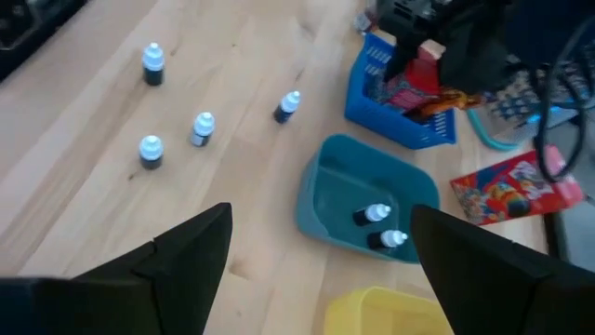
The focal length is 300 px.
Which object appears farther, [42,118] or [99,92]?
[99,92]

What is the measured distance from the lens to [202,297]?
0.08 meters

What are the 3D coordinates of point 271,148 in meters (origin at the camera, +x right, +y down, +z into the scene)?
(-0.026, -0.019, 0.337)

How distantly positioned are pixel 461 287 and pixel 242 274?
0.751ft

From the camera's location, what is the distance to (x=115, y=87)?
290 millimetres

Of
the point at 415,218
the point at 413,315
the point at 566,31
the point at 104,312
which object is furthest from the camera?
the point at 413,315

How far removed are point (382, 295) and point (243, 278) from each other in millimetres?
129

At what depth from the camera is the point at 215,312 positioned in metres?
0.26

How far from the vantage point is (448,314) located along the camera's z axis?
0.09 meters

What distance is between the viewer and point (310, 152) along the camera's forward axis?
0.36 m

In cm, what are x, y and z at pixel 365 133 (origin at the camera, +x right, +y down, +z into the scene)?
(9.4, -4.3, 40.6)

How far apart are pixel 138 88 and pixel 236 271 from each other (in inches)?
7.94

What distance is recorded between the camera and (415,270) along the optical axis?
0.36m

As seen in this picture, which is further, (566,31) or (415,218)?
(566,31)

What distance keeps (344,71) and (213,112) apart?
0.21 meters

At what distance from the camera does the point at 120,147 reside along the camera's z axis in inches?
10.71

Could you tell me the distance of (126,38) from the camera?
31.2 cm

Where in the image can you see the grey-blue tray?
(366, 201)
